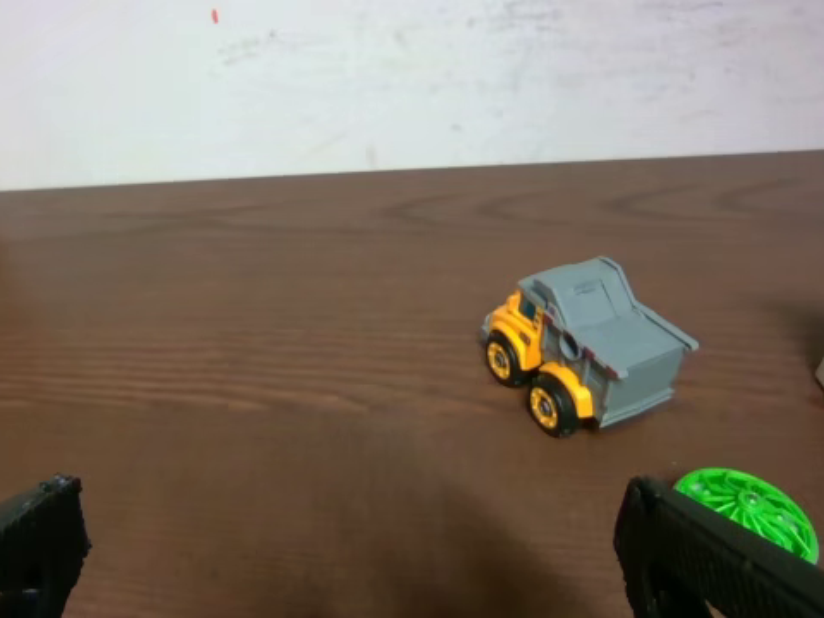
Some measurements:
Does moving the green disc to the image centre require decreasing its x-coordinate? yes
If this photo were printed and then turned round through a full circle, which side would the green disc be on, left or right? right
